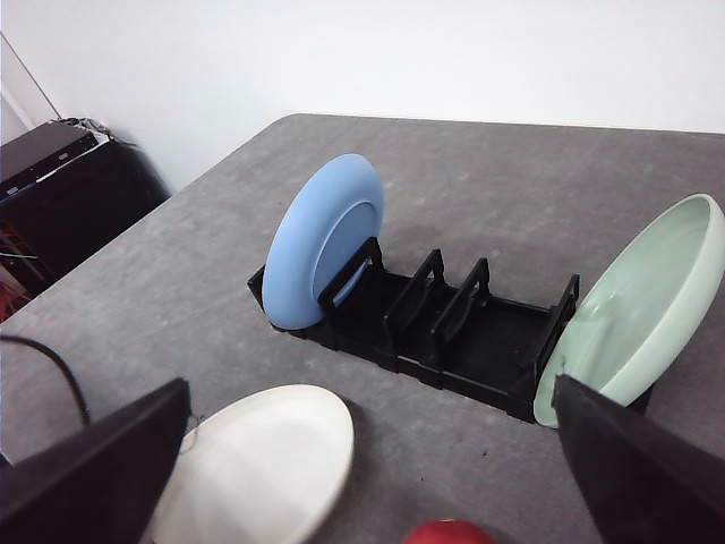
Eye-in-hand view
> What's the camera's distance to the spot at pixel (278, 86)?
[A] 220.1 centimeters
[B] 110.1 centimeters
[B] 110.1 centimeters
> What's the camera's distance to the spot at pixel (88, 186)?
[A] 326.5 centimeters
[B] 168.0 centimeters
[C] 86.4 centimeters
[B] 168.0 centimeters
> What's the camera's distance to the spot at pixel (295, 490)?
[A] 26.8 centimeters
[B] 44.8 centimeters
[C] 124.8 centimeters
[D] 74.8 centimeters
[B] 44.8 centimeters
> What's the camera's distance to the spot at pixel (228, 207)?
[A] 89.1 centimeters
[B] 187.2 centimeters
[A] 89.1 centimeters
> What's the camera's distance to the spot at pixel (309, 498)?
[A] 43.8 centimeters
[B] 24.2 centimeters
[A] 43.8 centimeters
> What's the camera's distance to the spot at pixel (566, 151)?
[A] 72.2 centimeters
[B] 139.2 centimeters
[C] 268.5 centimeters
[A] 72.2 centimeters
